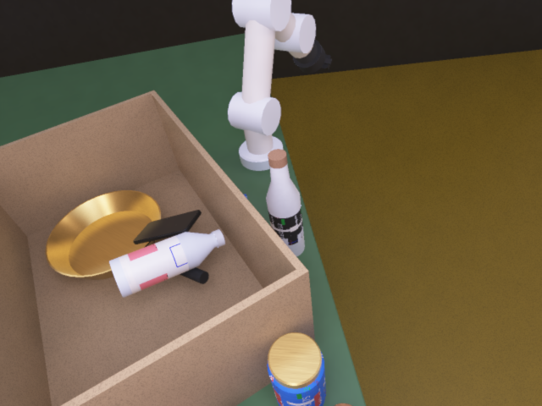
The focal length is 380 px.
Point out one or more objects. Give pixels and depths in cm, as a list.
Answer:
- phone (168, 227): 73.9 cm
- bottle (163, 260): 61.4 cm
- jar (297, 370): 47.0 cm

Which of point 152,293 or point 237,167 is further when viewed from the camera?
point 237,167

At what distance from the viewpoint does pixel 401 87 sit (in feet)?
8.871

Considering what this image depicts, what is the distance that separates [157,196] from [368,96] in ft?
6.975

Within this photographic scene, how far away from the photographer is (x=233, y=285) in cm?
71.5

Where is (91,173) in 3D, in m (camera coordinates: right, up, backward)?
(-0.409, 0.067, -0.876)

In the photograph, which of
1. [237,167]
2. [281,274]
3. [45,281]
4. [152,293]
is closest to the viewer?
[281,274]

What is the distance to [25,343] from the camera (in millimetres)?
614

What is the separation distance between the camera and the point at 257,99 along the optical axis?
85.3 centimetres

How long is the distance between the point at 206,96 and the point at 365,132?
1367 millimetres

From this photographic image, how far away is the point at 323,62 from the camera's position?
103.7cm

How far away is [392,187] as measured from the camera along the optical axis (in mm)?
1999

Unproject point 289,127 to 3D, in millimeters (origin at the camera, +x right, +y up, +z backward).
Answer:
(120, 498, -2518)

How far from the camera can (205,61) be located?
147.1cm

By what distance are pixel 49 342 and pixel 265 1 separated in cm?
75.2

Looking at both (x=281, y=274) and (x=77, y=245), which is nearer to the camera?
(x=281, y=274)

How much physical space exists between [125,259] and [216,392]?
0.807 feet

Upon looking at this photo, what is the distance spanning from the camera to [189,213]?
74.9cm
